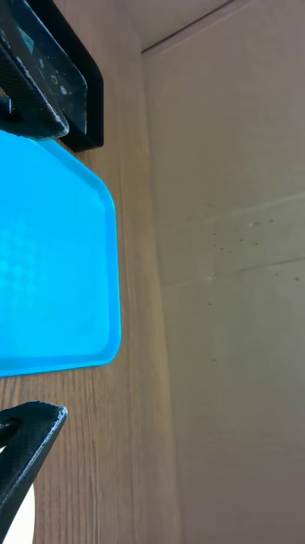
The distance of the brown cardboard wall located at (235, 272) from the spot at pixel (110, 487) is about 42.8 centimeters.
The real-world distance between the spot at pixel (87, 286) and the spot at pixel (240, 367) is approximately 33.7 centimeters.
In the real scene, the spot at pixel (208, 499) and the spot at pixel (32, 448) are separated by 57.7 centimeters, point to point.
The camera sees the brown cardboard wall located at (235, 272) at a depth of 58.4 centimeters.
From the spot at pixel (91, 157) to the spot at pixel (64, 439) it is 42.8 centimeters.
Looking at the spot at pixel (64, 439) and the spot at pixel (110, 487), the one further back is the spot at pixel (110, 487).
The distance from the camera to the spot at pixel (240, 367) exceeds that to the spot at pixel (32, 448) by 45.9 centimeters.
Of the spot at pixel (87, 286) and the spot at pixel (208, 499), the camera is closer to the spot at pixel (87, 286).
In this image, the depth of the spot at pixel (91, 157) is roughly 48.6 centimeters.
